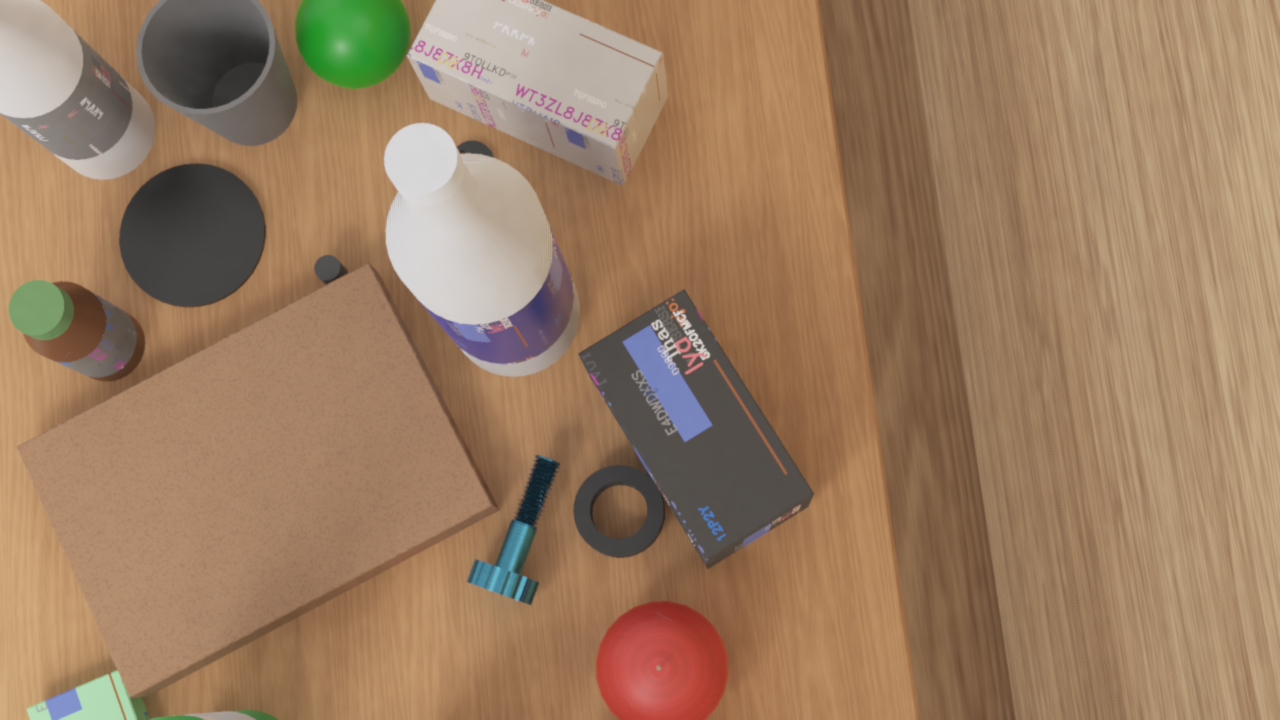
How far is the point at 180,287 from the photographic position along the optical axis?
0.993 metres

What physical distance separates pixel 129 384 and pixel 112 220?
0.101m

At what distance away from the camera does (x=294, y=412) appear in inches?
37.36

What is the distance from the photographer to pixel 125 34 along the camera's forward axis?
1028 mm

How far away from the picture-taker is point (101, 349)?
935 millimetres

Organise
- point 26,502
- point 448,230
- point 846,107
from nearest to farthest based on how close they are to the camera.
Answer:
point 448,230, point 26,502, point 846,107

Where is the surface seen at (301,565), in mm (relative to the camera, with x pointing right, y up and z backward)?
(-187, -113, -933)

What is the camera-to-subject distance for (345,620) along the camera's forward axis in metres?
0.957

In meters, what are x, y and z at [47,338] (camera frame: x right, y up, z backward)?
(-0.314, 0.011, -0.897)

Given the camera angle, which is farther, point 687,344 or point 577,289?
point 577,289

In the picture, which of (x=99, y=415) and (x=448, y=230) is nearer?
(x=448, y=230)

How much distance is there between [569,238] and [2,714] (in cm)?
42.1

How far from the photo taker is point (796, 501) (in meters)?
0.880

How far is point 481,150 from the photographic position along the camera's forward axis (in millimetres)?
999

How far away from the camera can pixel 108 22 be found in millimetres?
1030

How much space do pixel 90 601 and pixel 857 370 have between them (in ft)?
1.471

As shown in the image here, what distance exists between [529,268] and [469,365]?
0.198m
